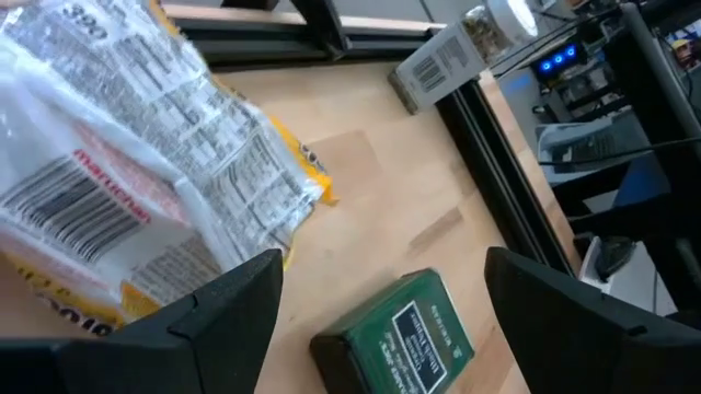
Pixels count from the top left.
**Question:** What advance is still needed to bring the fingertips level with the green tin seen at (405, 335)? No need to be exact. Spell it out.
**Answer:** Five centimetres

**Question:** Give the distance from the end effector fingertips to the noodle packet seen at (130, 187). No need to be exact. Spell it out.
**Answer:** Eight centimetres

**Question:** With respect to the gripper, is the green tin seen at (405, 335) located on the left or on the right?
**Answer:** Right

